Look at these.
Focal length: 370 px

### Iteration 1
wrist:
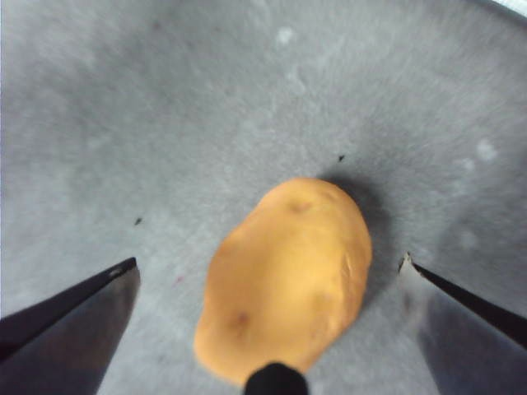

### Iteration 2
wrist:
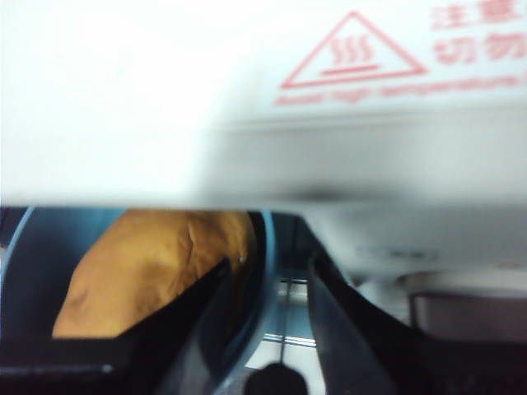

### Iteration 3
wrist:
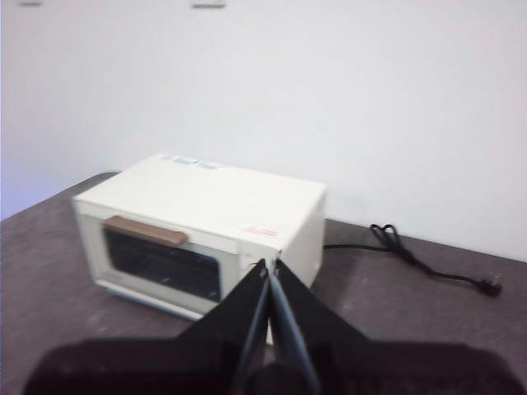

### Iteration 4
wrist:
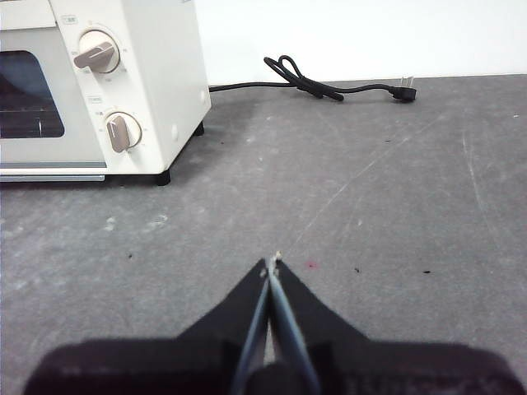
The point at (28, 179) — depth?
Close to 42.0 centimetres.
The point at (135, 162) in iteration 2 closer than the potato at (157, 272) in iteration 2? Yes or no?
Yes.
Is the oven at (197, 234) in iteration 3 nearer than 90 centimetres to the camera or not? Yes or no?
Yes.
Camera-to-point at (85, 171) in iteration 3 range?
Roughly 110.5 centimetres.
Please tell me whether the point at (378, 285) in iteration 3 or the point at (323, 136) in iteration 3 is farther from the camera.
It's the point at (323, 136) in iteration 3.
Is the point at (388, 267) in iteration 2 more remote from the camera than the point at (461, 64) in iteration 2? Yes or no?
Yes.
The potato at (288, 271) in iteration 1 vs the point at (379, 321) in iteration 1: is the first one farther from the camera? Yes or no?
No.
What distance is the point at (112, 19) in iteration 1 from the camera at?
24.7 centimetres.
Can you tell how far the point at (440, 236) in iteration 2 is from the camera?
Somewhere near 6.1 centimetres.
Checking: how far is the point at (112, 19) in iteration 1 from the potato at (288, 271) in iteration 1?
Around 21.3 centimetres, point to point.
